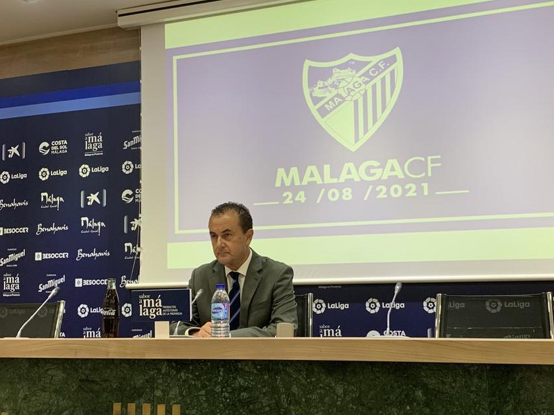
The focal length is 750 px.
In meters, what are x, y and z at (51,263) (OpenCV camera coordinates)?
(-1.68, 0.42, 5.63)

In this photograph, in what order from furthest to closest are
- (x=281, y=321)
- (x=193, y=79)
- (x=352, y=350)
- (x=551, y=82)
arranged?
1. (x=193, y=79)
2. (x=551, y=82)
3. (x=281, y=321)
4. (x=352, y=350)

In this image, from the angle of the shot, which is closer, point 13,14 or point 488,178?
point 488,178

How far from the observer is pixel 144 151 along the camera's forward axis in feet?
17.2

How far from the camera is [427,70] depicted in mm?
4545

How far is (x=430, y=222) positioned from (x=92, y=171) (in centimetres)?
255

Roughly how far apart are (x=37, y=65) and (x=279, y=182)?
2334 mm

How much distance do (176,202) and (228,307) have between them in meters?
1.97

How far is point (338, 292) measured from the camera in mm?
4701

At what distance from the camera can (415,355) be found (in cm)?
201

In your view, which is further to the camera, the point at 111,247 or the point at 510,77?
the point at 111,247

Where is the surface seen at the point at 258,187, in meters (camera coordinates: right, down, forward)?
(-0.12, -0.13, 4.91)

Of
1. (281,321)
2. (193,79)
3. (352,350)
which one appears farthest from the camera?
(193,79)

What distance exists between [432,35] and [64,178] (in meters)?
2.88

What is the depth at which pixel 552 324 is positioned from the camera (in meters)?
2.98

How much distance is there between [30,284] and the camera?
568 cm

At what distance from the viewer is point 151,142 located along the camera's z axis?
5.23m

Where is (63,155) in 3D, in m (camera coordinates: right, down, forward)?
(-1.60, -0.39, 5.66)

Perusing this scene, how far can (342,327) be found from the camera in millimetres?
4702

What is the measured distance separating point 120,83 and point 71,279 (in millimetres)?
1484

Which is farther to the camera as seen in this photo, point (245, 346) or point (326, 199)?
point (326, 199)

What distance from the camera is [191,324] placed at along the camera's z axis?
3.28m

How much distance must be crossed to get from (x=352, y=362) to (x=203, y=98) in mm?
3295
